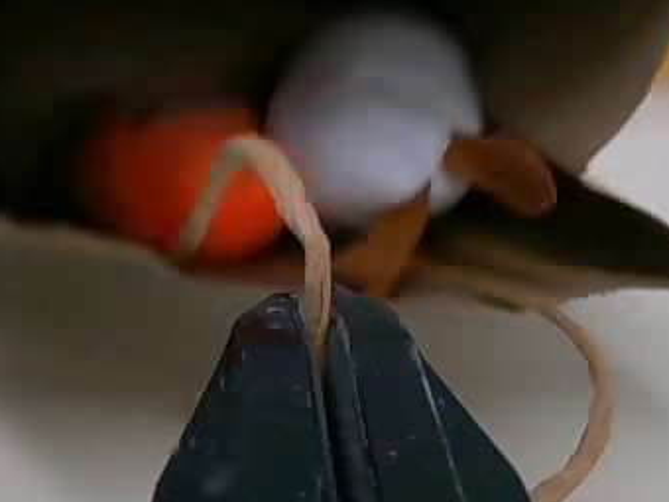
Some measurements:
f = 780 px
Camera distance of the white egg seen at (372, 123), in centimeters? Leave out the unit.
19.8
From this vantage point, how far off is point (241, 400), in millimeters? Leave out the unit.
69
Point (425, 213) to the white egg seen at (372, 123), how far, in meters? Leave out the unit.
0.028
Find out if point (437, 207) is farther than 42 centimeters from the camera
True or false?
False.
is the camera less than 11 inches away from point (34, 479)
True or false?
True.
